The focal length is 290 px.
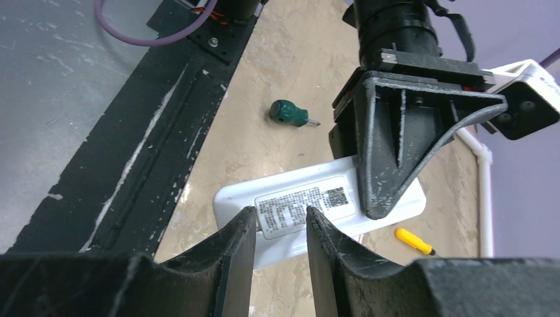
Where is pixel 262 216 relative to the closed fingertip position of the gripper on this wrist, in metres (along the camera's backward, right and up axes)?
(-0.007, -0.010, -0.003)

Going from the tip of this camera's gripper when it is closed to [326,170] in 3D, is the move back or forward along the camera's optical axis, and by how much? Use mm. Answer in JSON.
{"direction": "forward", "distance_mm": 24}

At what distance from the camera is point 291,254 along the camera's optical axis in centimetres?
15.9

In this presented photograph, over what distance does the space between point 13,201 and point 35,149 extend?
0.050 m

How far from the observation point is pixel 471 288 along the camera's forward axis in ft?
0.102

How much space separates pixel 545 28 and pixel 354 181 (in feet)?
2.577

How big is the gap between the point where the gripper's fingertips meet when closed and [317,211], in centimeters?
2.4

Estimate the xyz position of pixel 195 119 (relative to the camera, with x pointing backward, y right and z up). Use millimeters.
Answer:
(-366, -114, 55)

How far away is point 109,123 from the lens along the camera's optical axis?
1.010 ft

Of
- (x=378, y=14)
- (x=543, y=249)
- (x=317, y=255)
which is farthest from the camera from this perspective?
(x=543, y=249)

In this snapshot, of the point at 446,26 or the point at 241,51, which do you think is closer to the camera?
the point at 241,51

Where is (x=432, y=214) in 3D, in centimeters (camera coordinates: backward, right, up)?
(-58.8, 30.4, -10.7)

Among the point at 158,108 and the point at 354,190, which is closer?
the point at 354,190

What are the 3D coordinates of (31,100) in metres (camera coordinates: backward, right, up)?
(-0.275, -0.247, 0.060)

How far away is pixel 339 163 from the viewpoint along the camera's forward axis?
0.176 meters

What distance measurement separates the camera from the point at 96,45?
325mm

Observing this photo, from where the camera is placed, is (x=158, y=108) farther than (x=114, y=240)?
Yes

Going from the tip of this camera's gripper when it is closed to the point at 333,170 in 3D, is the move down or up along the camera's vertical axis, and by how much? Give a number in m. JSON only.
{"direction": "up", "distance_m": 0.022}

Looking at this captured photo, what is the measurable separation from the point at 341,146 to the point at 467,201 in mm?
630

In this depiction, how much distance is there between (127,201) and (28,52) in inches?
7.07

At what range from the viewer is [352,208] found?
16.7 cm

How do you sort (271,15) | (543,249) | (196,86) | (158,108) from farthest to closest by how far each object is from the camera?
(543,249) > (271,15) > (196,86) > (158,108)

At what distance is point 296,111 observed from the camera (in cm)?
42.3

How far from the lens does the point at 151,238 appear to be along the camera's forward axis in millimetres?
297

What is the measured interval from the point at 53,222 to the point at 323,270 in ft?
0.937

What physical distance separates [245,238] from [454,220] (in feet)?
2.176

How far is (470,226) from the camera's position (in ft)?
2.148
